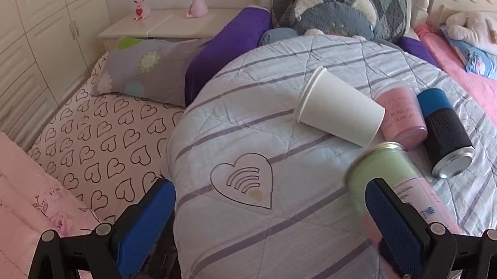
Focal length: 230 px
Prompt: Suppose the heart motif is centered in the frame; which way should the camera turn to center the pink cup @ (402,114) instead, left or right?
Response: right

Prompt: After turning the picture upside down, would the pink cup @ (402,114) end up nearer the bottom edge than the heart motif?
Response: yes

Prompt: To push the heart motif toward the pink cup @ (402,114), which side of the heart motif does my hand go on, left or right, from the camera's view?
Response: left

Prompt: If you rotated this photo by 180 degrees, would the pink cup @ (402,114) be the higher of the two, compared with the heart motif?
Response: no

